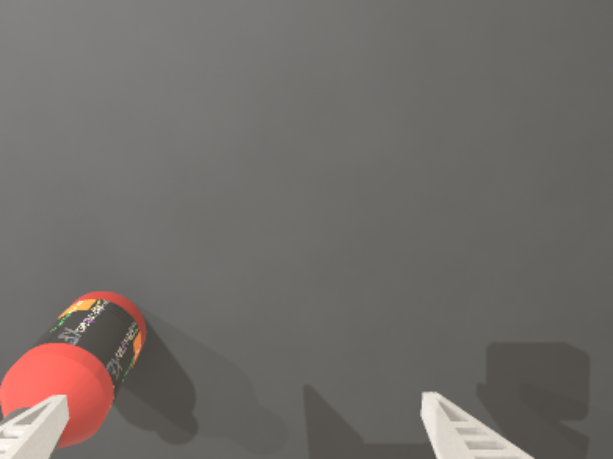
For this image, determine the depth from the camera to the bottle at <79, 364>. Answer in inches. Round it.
11 inches
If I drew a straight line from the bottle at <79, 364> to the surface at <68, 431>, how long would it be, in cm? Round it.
3 centimeters
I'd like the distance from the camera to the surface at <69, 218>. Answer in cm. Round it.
35 centimeters
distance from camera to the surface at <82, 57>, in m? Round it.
0.33 meters
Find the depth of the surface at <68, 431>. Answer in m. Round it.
0.26 meters
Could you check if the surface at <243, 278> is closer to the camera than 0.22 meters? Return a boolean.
false
